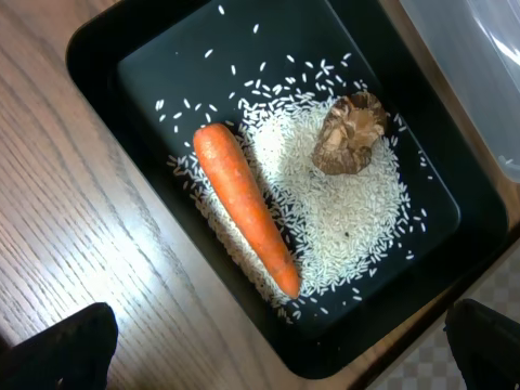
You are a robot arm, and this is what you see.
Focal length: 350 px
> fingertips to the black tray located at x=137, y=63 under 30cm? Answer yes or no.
yes
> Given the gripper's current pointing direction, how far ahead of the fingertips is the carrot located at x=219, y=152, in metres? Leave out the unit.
0.145
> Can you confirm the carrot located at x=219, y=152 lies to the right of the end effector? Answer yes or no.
no
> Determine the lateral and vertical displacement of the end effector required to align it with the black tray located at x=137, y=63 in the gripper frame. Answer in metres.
0.103 left / 0.047 up
